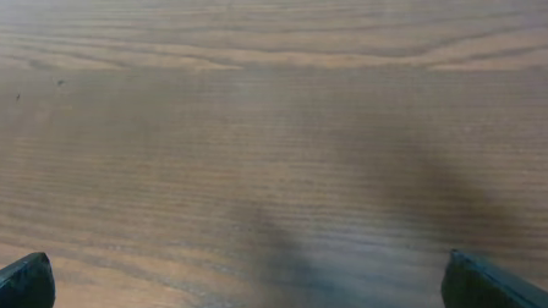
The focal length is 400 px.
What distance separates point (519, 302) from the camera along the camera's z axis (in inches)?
2.94

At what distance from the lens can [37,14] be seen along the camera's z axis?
0.402m

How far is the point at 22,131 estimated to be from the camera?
300 mm

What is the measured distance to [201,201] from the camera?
0.249 m

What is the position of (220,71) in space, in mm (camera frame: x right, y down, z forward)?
(-44, -67, 319)

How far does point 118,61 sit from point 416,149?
0.255 metres

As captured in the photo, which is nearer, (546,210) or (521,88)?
(546,210)

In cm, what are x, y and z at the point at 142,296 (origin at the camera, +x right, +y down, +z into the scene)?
(-7.3, 7.9, 21.7)

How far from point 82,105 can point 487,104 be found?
0.300m

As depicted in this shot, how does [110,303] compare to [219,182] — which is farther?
[219,182]

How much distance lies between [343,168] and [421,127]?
0.199 ft

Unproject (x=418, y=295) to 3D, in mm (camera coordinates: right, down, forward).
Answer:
(72, 70, 206)

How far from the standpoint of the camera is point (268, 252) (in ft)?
0.740

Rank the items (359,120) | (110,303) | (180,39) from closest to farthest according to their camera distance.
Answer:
(110,303), (359,120), (180,39)

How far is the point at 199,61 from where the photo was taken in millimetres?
329

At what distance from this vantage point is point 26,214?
0.834 ft

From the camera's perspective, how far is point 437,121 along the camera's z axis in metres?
0.269

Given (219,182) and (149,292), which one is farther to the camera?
(219,182)

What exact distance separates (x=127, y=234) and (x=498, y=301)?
0.209m

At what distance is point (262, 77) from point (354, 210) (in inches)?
5.15

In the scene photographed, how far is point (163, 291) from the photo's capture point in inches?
8.54

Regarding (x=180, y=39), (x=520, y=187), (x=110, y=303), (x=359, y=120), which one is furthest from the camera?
(x=180, y=39)

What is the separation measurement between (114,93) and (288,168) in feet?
0.531
